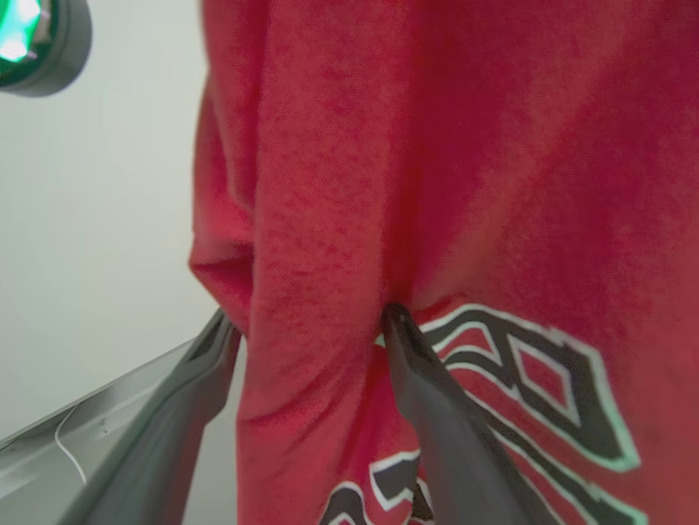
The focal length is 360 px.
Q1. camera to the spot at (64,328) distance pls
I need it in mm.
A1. 506 millimetres

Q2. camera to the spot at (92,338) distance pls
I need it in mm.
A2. 545 millimetres

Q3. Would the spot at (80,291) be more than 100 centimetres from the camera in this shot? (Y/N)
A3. N

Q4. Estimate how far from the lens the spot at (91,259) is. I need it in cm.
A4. 52 centimetres

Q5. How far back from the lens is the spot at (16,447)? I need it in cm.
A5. 47 centimetres

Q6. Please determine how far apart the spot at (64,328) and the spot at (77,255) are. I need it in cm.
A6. 12 centimetres

